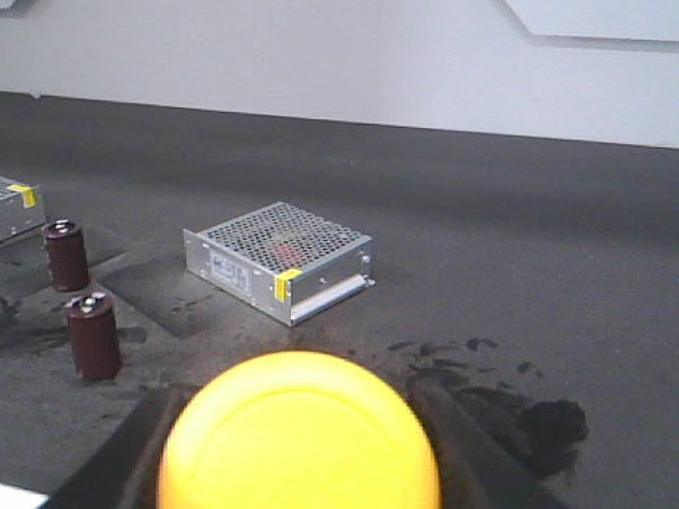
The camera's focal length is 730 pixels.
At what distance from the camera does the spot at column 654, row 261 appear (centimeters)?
65.5 cm
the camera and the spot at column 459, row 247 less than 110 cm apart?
yes
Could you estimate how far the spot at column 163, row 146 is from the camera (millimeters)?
906 mm
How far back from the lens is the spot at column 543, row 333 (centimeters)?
54.3 cm
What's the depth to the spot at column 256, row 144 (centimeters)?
91.7 cm
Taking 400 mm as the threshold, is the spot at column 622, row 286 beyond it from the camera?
yes
